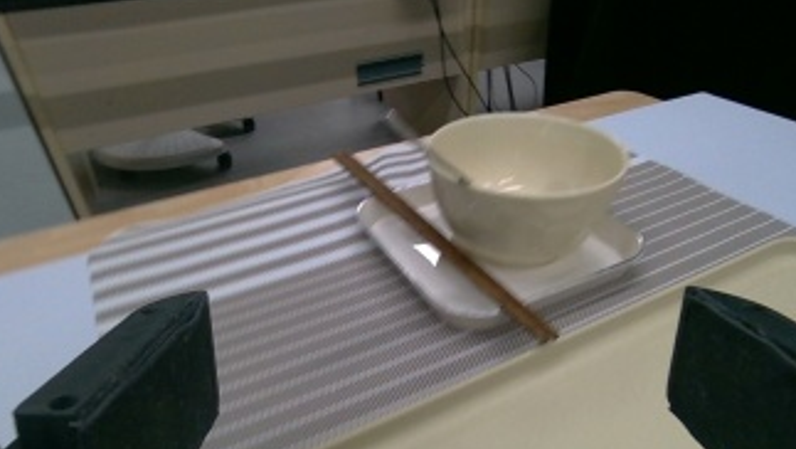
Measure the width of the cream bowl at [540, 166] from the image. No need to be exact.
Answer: 100 mm
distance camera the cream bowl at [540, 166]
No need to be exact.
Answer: 375 mm
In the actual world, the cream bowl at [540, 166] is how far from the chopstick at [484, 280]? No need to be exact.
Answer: 124 mm
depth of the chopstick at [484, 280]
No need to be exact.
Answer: 298 mm
